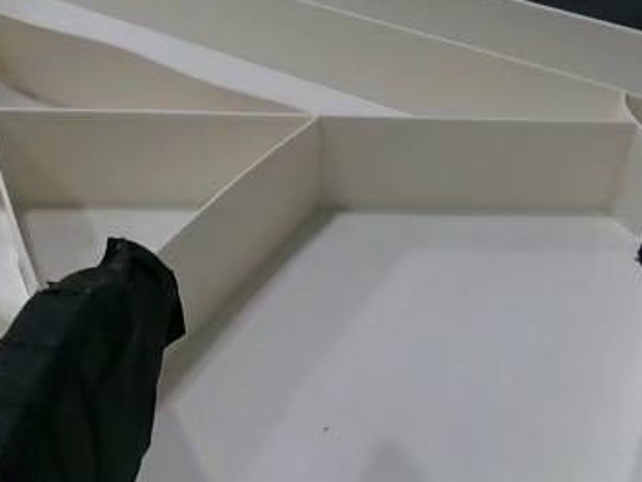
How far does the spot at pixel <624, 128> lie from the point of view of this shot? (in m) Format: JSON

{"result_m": 0.210}

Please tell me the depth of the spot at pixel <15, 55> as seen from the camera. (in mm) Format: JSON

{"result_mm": 276}

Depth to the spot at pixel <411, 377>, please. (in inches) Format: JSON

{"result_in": 7.1}

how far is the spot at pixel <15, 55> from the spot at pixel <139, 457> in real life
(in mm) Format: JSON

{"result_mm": 226}

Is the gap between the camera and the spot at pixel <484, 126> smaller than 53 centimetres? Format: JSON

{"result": true}

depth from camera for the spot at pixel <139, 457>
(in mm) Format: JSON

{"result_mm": 93}

